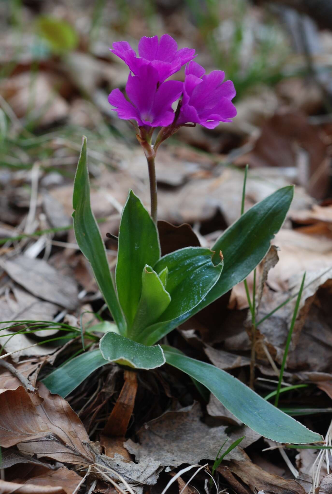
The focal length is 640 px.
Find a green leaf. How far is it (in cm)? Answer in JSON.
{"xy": [93, 238], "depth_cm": 34.2}
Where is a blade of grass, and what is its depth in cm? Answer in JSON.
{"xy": [242, 212], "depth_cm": 35.2}
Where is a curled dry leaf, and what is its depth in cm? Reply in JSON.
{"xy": [179, 438], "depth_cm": 31.7}
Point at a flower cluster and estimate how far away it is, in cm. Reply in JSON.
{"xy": [165, 92], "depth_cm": 29.4}
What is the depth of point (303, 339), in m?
0.370
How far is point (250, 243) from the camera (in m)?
0.339
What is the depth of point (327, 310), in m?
0.380
